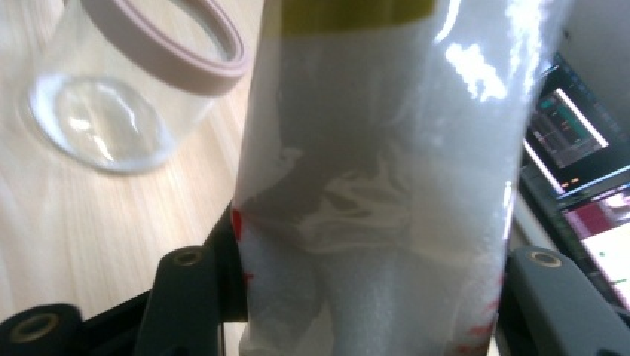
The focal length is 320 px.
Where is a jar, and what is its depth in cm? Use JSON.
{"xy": [127, 82], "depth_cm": 14.6}
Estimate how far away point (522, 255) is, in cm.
7.1
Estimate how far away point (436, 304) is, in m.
0.062
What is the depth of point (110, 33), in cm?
13.0
